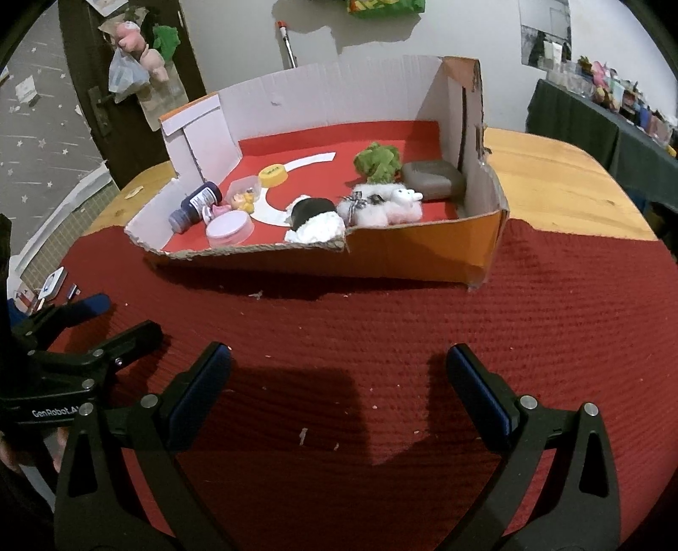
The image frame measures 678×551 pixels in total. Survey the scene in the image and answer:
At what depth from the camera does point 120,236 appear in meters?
0.280

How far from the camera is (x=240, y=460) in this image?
96 mm

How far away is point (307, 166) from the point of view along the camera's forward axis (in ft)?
0.895

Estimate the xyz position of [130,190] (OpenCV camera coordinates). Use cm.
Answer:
(-45.5, -17.6, 43.3)

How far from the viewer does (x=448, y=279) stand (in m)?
0.140

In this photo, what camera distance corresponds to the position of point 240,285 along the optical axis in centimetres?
17.2

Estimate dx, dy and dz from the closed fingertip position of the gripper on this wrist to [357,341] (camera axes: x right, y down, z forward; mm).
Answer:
(11, 0, 3)

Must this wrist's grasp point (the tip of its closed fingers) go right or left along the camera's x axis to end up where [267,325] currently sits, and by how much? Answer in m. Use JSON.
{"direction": "left", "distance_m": 0.040}

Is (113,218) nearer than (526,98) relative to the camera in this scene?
Yes

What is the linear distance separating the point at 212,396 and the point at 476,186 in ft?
0.609

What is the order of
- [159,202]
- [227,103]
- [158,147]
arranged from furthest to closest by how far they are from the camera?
1. [158,147]
2. [227,103]
3. [159,202]

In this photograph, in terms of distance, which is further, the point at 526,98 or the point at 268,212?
the point at 526,98

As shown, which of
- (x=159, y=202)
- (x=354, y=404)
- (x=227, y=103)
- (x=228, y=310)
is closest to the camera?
(x=354, y=404)

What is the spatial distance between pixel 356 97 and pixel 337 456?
0.315 m

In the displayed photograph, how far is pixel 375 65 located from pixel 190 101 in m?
1.539

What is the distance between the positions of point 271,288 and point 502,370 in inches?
5.64

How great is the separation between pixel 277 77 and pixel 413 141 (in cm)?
17.8

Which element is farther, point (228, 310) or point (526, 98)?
point (526, 98)

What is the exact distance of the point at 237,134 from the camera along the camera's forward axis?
30.2 centimetres

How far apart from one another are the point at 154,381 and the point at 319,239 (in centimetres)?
14.3

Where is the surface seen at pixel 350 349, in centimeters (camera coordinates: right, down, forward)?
(0.8, 4.1, 12.9)

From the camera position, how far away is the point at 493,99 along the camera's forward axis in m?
0.904

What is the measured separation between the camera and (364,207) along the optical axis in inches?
6.68

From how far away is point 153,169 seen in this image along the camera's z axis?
0.483 meters

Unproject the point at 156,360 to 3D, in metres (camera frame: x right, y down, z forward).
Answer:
(-0.122, 0.061, 0.141)

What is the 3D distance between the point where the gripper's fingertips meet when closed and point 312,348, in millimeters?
14

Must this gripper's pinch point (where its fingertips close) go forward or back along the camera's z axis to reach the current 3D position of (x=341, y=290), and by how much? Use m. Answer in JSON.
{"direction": "forward", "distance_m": 0.026}
